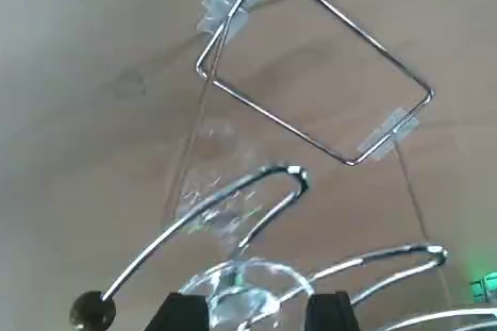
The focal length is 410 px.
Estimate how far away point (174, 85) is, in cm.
38.7
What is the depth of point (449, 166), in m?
0.459
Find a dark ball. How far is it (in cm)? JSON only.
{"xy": [92, 315], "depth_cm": 18.6}
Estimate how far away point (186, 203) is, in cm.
49.6
